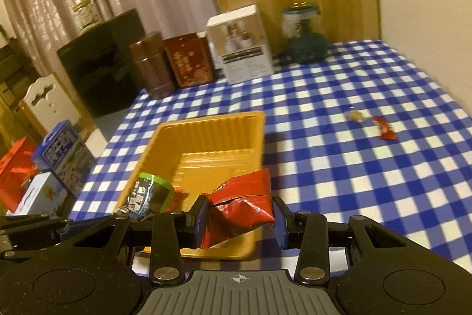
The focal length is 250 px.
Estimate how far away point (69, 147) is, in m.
0.853
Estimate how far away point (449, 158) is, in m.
0.296
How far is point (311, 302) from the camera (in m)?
0.047
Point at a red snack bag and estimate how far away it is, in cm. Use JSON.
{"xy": [240, 205], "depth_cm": 13.2}
